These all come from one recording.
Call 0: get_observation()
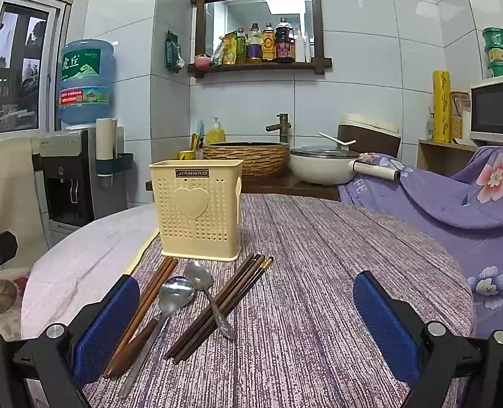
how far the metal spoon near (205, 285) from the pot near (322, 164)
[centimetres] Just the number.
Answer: 72.5
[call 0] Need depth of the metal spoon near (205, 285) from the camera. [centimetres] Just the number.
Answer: 34.9
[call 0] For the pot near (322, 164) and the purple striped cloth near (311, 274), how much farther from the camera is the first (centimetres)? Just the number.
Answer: 56.9
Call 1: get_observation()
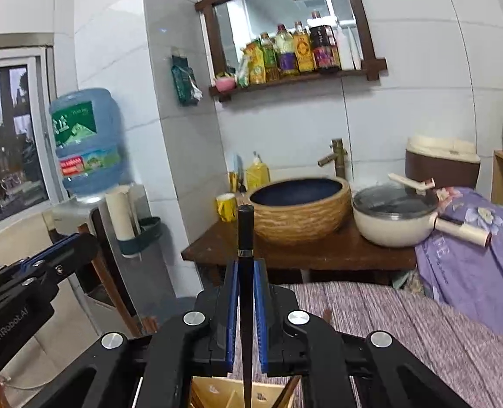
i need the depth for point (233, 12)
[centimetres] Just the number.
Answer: 103.0
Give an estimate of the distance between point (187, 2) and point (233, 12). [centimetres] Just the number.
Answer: 22.8
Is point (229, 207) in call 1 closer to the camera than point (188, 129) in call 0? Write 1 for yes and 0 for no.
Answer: 1
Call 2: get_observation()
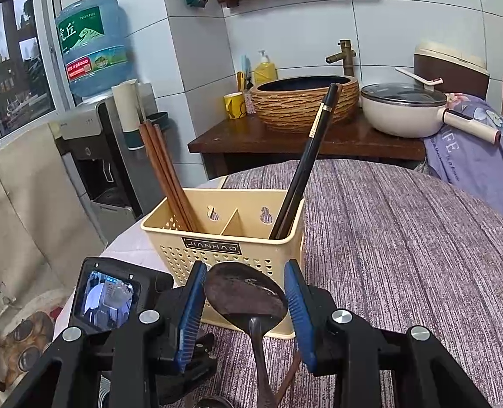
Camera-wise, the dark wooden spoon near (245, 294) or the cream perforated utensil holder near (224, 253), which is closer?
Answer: dark wooden spoon
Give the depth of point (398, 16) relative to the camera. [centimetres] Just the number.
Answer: 76.4
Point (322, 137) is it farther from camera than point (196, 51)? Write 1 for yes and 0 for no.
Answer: 0
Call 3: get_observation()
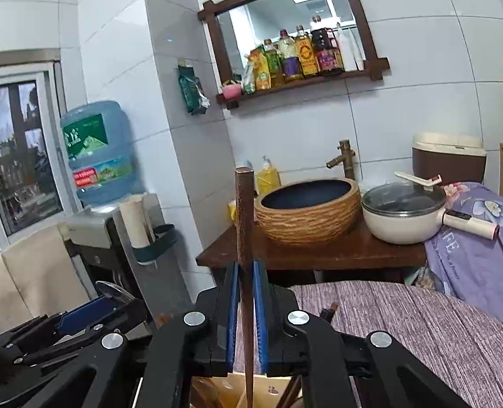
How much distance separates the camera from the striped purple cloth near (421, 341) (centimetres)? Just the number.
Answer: 37.7
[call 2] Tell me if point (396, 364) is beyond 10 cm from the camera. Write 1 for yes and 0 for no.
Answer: 0
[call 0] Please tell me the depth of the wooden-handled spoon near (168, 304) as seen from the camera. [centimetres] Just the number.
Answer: 30.2
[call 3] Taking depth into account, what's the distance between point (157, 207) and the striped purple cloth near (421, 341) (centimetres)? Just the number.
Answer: 101.2
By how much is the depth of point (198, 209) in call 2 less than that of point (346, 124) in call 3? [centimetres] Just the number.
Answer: 76.5
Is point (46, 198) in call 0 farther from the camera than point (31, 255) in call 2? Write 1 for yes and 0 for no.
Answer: 1
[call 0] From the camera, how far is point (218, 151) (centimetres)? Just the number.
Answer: 105.2
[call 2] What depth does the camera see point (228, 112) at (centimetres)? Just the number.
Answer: 113.8
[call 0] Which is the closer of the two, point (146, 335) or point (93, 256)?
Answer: point (146, 335)
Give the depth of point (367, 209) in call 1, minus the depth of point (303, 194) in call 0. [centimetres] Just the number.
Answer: -24.1
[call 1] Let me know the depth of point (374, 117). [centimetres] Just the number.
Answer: 98.6
